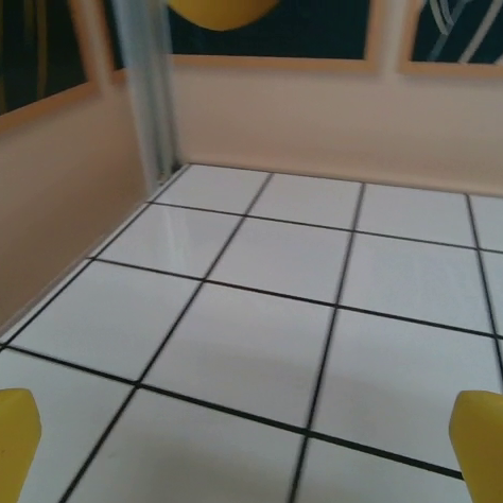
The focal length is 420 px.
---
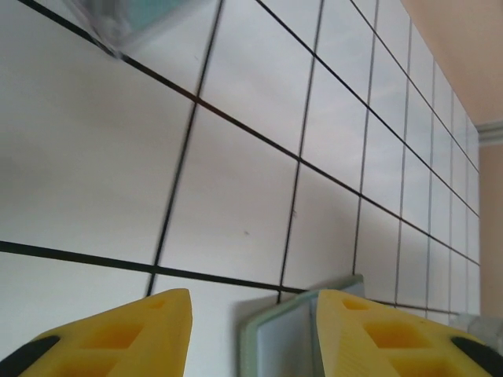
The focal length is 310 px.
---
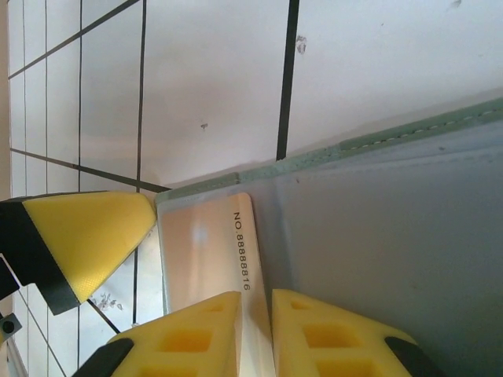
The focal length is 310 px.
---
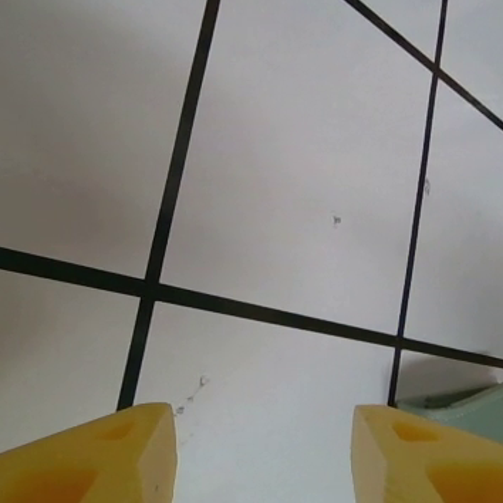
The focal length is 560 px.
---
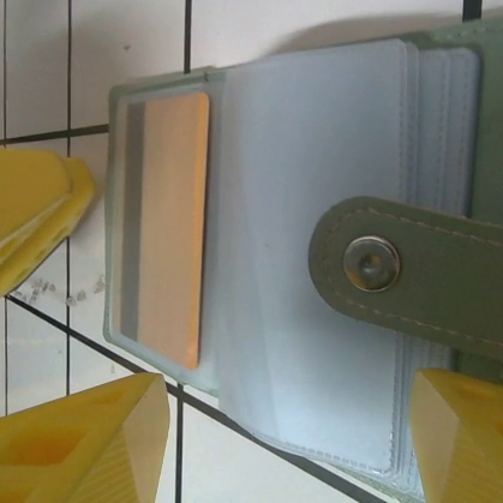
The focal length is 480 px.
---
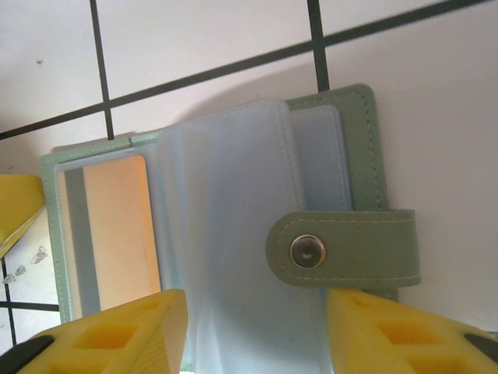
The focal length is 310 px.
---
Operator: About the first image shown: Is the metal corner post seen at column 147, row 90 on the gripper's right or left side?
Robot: Left
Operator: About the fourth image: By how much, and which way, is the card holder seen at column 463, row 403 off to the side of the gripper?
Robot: Right 7.6 cm
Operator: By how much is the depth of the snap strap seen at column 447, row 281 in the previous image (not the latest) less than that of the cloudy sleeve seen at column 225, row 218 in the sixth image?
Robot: 2.6 cm
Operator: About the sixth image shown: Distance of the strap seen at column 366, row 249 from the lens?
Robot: 8.8 cm
